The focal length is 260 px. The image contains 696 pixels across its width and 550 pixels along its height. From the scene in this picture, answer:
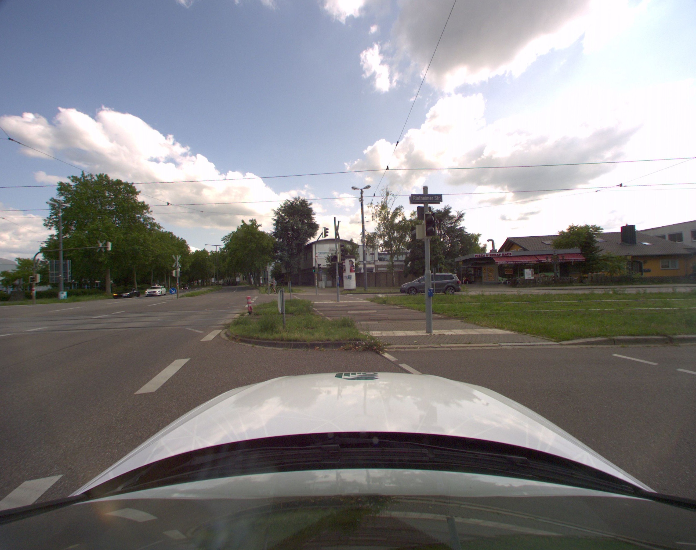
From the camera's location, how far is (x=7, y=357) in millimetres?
5563

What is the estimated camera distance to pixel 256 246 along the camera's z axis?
49.1 meters

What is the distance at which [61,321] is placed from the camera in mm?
11831

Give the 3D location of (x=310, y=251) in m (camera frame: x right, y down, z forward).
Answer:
(-8.71, -4.41, 53.96)

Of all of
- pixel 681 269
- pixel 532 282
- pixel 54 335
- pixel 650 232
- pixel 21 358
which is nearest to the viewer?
pixel 21 358

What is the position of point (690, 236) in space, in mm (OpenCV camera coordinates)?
(52001, -5593, 40104)

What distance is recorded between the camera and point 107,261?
37.1 m

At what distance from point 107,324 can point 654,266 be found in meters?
53.5

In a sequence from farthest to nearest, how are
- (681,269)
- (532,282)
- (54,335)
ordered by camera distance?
1. (681,269)
2. (532,282)
3. (54,335)

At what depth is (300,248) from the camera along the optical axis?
5321 centimetres

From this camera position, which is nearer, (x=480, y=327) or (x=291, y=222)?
(x=480, y=327)

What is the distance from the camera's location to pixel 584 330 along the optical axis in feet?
19.1

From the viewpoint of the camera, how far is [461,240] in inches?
2256

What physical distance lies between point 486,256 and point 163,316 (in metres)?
32.9

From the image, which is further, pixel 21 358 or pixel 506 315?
pixel 506 315

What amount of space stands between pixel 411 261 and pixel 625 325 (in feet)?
91.1

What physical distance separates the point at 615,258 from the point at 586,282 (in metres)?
3.69

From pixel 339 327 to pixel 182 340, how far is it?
404 cm

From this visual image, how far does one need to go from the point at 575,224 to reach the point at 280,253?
47030 mm

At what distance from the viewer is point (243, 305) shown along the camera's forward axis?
1611cm

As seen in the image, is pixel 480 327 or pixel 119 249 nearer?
pixel 480 327

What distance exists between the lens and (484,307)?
11.2 meters

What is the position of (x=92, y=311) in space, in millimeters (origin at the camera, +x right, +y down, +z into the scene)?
(-15841, 2255, 15840)
